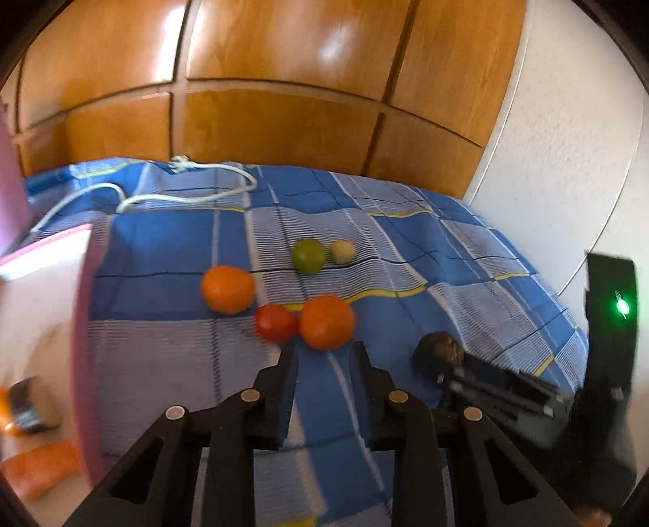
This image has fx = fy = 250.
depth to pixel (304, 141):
0.411 m
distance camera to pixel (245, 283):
0.172 m
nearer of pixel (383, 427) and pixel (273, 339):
pixel (383, 427)
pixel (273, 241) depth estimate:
0.259 m
